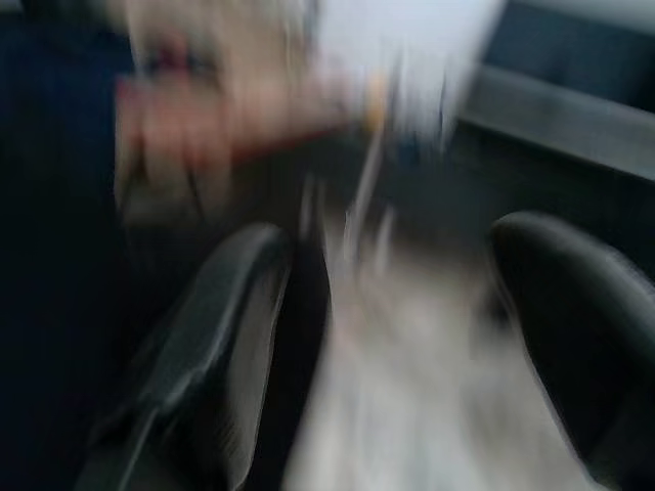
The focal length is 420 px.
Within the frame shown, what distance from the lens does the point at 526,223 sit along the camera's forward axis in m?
0.090

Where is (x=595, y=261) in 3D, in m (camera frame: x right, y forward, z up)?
(0.046, 0.072, -0.004)

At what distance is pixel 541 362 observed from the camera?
0.082 meters

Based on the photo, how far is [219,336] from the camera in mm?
60

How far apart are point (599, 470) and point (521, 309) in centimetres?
3.0

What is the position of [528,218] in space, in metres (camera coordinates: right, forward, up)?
(0.044, 0.091, 0.005)

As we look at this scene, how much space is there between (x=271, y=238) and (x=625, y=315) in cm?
6.2

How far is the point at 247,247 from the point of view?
8.0 cm

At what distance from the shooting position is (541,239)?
81 mm

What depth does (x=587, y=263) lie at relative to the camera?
0.233 ft

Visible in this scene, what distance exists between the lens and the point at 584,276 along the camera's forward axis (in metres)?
0.070

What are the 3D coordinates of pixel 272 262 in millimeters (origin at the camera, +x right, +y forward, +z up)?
(-11, 81, -4)

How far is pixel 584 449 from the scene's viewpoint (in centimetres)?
6.9

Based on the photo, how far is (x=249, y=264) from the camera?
0.074 m
